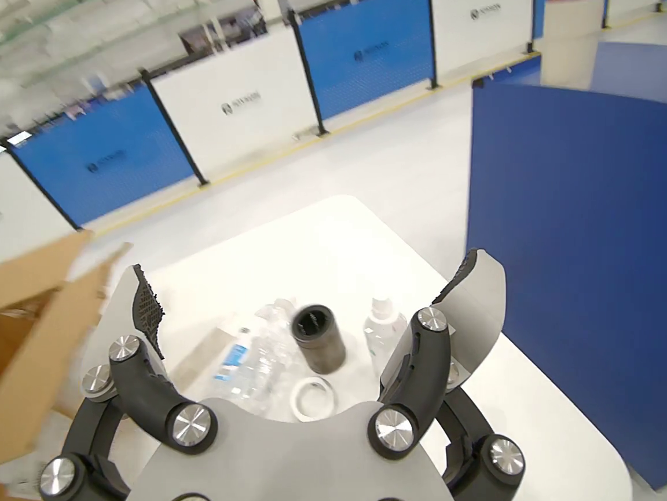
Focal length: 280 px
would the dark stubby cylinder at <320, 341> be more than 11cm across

No.

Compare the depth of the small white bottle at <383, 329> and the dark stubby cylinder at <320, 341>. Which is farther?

The dark stubby cylinder.

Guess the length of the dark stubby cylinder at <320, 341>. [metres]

About 0.081m.

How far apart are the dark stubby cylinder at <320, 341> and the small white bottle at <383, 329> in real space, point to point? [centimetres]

About 7.3cm.

